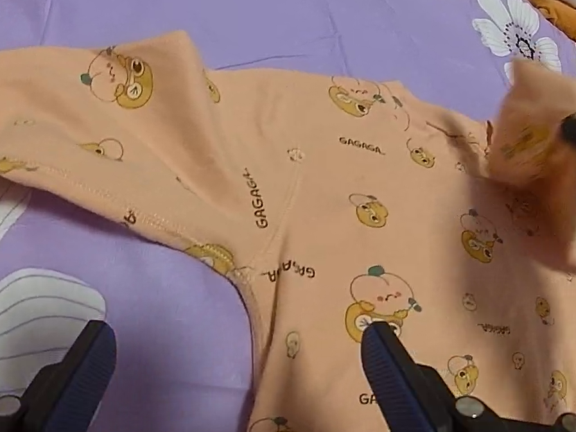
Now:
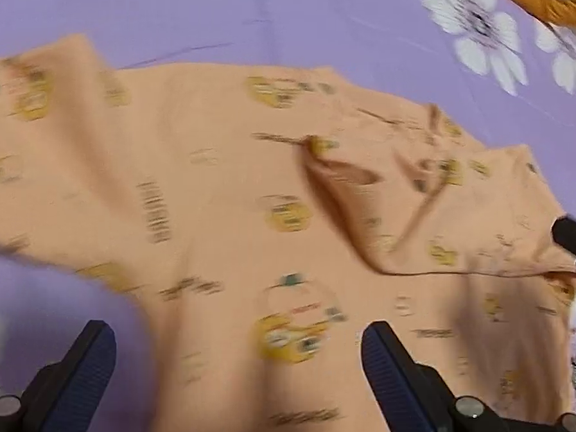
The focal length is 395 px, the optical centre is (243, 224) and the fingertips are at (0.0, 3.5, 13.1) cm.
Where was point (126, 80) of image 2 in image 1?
[216, 80]
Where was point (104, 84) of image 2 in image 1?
[204, 80]
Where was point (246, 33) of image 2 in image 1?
[317, 47]
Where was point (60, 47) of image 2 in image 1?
[161, 42]
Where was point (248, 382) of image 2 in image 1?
[338, 362]
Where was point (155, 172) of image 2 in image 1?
[249, 165]
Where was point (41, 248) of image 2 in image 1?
[149, 225]
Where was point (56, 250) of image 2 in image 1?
[165, 228]
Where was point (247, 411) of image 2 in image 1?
[337, 390]
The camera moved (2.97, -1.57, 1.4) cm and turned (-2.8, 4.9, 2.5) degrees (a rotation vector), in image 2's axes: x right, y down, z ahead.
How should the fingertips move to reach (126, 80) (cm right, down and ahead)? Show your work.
In image 1: (216, 80)
Lens distortion: too large to triangulate
Estimated depth ≈ 21.8 cm
Right of the camera ≈ -7.0 cm
Down from the camera ≈ -8.6 cm
From the fingertips = (right, down, depth) - fingertips = (-7.0, -8.6, 21.8) - (0.0, 3.5, 13.1) = (-7.0, -12.1, 8.7) cm
Between the fingers? no
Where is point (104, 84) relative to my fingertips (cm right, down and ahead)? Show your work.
In image 1: (204, 80)
Lens distortion: too large to triangulate
Estimated depth ≈ 18.9 cm
Right of the camera ≈ -7.3 cm
Down from the camera ≈ -7.3 cm
From the fingertips = (right, down, depth) - fingertips = (-7.3, -7.3, 18.9) - (0.0, 3.5, 13.1) = (-7.3, -10.8, 5.8) cm
Between the fingers? no
